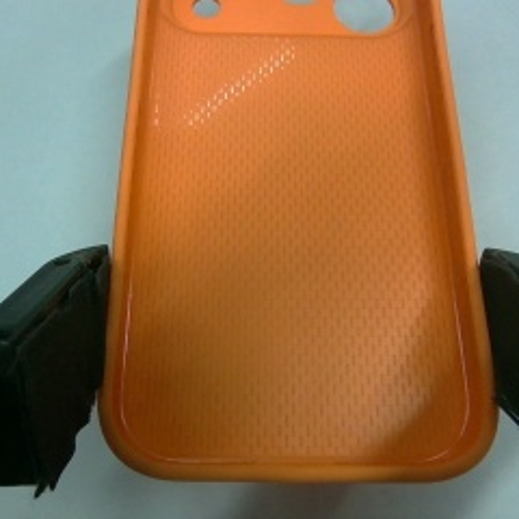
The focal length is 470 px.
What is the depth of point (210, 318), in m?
0.092
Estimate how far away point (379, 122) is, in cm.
10.5
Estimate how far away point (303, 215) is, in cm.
9.9
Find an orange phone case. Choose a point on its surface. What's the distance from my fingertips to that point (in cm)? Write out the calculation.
Where the fingertips would meet: pixel (288, 291), depth ≈ 11.4 cm
Orange phone case: pixel (293, 247), depth ≈ 9.7 cm
Forward = object depth - fingertip depth = 9.7 - 11.4 = -1.7 cm
Right of the fingertips ≈ -0.1 cm
Down from the fingertips ≈ -1.0 cm
Distance = √(forward² + right² + down²) = √((-1.7)² + (-0.1)² + (-1.0)²) = 2.0 cm
